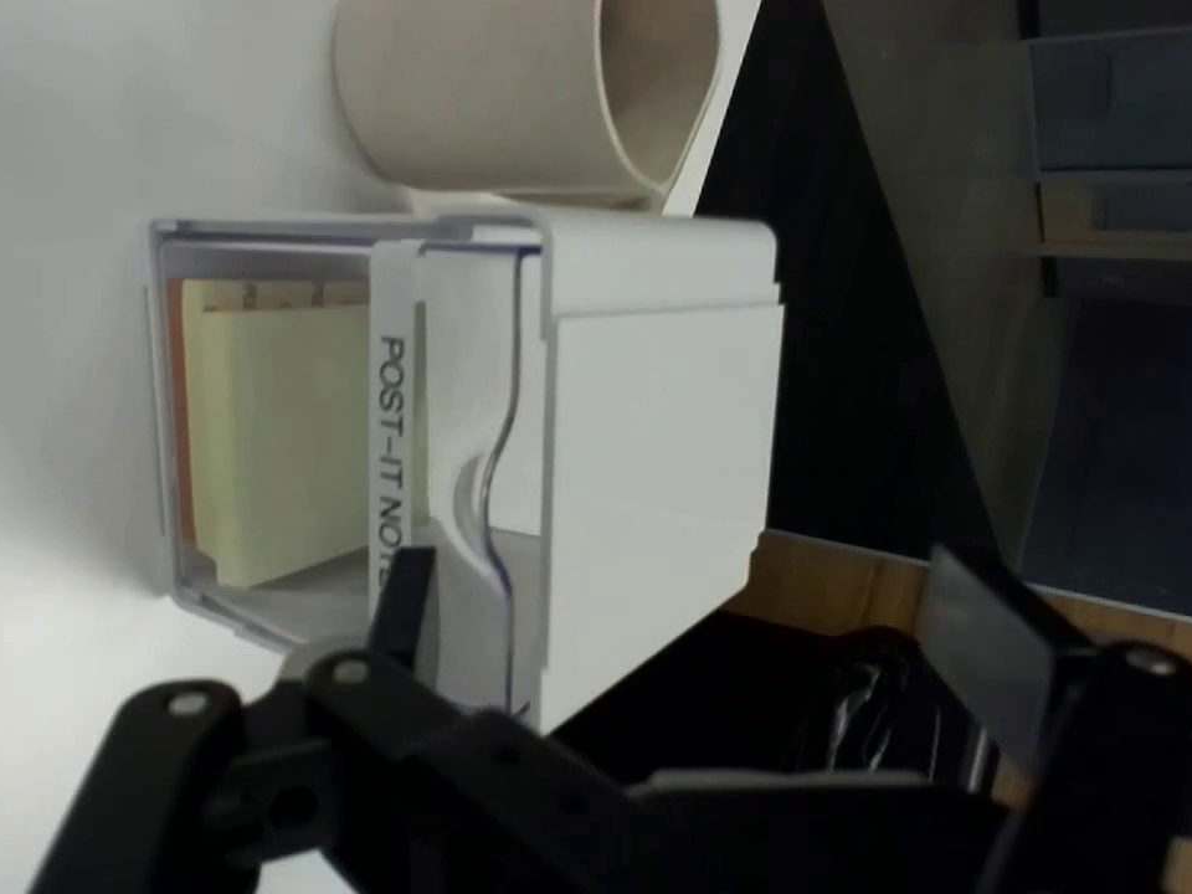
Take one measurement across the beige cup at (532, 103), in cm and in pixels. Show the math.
Real size ≈ 11.7 cm
Edges: (343, 103), (705, 103)
Apparent size = 705 - 343 = 362 px
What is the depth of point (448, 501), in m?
0.198
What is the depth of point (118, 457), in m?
0.258
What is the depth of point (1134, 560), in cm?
479.9
